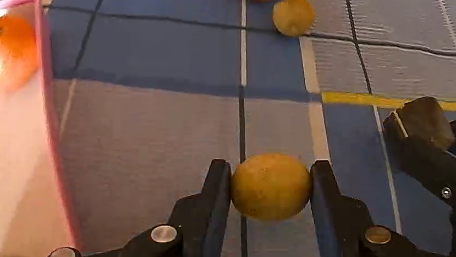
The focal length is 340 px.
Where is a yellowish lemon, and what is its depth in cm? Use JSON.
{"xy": [271, 185], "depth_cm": 10.7}
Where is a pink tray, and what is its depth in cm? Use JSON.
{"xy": [43, 82], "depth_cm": 12.6}
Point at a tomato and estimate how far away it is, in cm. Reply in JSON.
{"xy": [6, 52], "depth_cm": 12.7}
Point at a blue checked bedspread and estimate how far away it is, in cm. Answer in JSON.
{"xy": [172, 38], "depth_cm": 19.2}
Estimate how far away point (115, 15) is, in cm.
19.1
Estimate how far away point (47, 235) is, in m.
0.113
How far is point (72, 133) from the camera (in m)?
0.145
